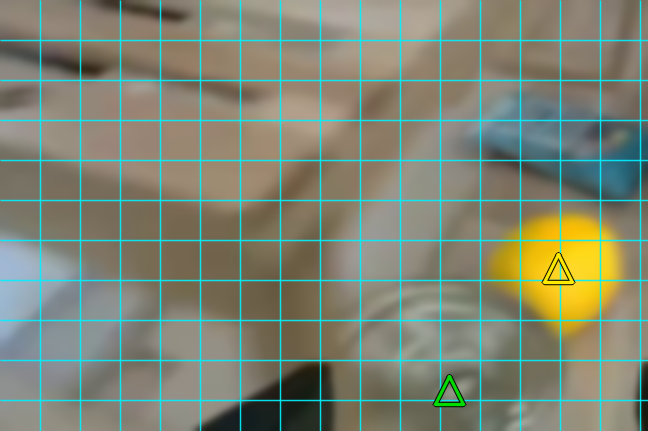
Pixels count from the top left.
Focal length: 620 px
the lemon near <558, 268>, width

5.3 centimeters

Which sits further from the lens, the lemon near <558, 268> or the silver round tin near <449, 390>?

The lemon

